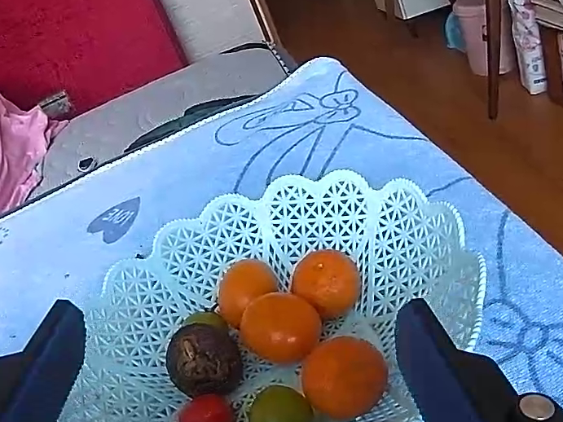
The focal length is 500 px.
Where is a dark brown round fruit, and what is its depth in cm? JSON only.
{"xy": [205, 359], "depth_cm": 23.9}
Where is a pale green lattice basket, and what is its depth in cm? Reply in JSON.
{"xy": [323, 199], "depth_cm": 30.7}
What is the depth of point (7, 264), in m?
0.507
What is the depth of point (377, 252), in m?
0.276
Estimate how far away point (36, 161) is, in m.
2.009
